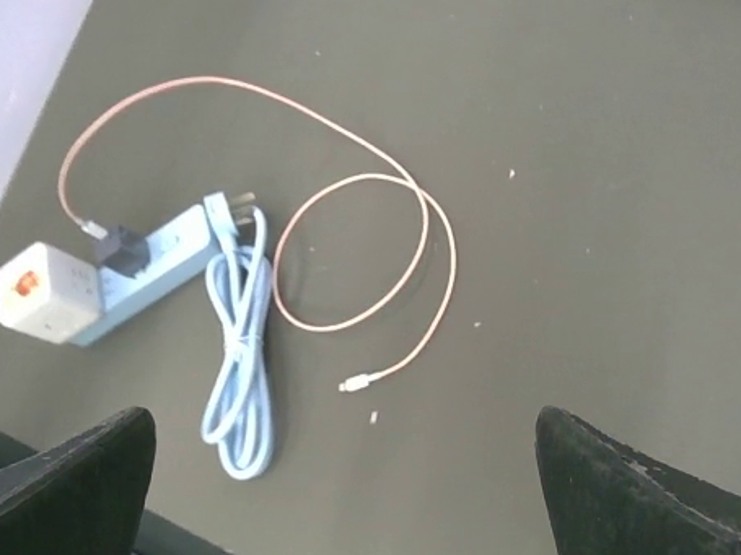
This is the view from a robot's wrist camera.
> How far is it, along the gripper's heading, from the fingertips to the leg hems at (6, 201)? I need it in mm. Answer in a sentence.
I don't see any leg hems in this image.
